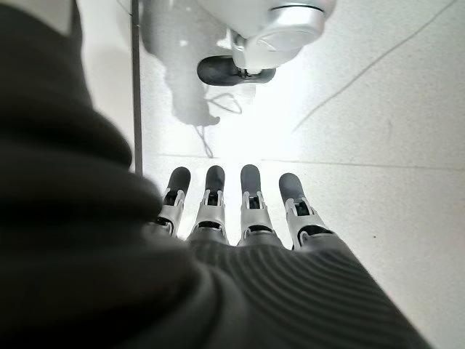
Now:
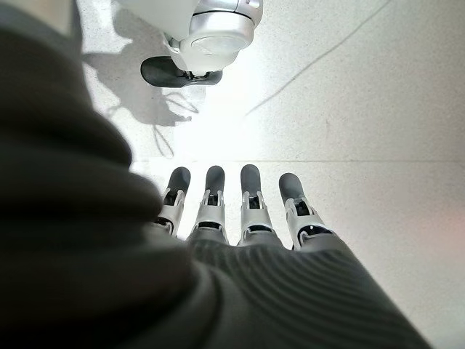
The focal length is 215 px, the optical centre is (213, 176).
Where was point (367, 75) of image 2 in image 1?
[439, 73]
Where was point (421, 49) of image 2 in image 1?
out of view
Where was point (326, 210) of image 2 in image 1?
[381, 220]
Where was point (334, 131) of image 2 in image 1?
[397, 134]
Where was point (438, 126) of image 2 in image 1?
out of view
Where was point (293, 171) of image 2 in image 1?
[346, 175]
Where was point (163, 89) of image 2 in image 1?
[215, 88]
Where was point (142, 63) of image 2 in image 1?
[199, 63]
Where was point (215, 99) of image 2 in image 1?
[266, 98]
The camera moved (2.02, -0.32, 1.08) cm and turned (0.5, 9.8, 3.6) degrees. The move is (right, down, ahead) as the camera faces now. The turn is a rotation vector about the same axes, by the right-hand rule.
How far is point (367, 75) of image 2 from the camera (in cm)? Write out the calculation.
In image 1: (439, 73)
Lens distortion: too large to triangulate
Estimated depth ~ 56.2 cm
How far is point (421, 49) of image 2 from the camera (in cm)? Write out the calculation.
In image 1: out of view, so can't triangulate
Estimated depth ~ 57.8 cm
